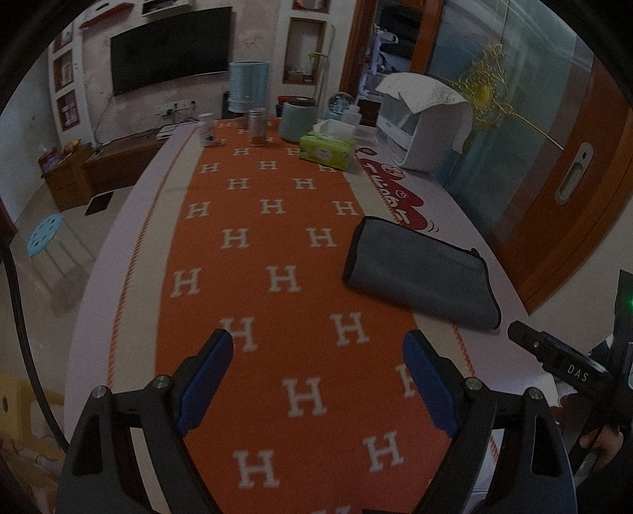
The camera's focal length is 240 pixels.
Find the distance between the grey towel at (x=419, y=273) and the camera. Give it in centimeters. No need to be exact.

39 cm

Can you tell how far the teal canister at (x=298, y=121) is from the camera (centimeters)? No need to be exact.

61 cm

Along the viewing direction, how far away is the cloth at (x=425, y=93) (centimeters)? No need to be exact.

46 cm

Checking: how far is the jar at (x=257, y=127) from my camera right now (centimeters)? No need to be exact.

59 cm

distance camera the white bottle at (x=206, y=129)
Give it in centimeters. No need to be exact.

56 cm

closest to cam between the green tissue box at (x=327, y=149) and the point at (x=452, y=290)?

the point at (x=452, y=290)

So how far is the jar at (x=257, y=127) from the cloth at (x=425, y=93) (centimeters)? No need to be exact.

47 cm

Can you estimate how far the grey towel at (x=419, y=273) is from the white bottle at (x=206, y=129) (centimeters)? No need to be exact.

66 cm

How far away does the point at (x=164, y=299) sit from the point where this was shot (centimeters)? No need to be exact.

30 cm

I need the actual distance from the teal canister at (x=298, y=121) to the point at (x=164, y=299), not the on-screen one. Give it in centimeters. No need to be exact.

58 cm

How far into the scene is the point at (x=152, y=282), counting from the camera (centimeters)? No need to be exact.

32 cm

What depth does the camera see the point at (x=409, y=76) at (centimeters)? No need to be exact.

53 cm

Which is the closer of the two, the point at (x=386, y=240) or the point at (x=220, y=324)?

the point at (x=220, y=324)

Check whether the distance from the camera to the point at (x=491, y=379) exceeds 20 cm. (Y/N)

Y

